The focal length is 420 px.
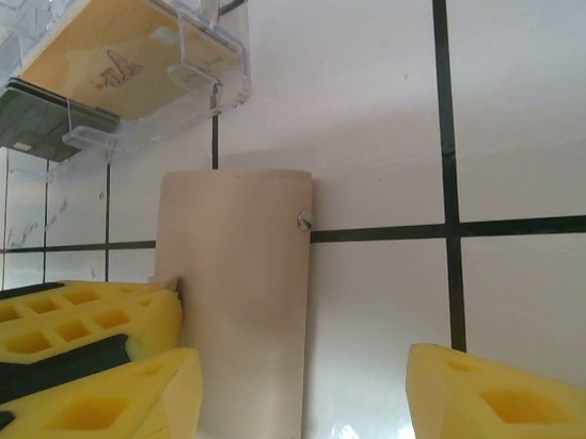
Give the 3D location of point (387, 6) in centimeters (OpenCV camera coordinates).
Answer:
(2.9, -6.5, 12.7)

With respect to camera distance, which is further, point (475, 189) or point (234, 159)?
point (234, 159)

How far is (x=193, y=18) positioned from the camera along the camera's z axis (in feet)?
0.490

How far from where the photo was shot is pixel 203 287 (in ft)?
0.488

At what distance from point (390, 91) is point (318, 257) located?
0.188ft

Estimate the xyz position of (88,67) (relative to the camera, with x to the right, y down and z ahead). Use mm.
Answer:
(-86, -64, 176)

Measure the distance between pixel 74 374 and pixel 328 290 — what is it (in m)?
0.075

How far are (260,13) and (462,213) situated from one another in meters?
0.112

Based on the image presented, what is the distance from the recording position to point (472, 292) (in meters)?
0.107

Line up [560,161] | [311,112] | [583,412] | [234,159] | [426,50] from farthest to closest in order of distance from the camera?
[234,159] > [311,112] > [426,50] > [560,161] > [583,412]

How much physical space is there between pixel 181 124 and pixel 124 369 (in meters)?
0.140

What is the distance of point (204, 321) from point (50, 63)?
126 millimetres

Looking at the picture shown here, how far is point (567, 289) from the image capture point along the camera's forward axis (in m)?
0.094

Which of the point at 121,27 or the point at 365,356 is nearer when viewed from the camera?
the point at 365,356

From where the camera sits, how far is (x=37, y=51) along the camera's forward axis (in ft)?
0.551

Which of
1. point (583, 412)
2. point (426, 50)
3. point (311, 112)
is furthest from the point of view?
point (311, 112)

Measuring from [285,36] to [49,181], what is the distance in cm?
23.5

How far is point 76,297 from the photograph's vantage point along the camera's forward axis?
142mm

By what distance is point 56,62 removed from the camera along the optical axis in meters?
0.172

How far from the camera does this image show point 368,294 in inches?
5.02

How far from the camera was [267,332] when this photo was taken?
0.439 feet

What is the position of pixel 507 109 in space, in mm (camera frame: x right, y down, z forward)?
(53, -27, 103)

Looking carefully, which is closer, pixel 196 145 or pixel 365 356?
pixel 365 356
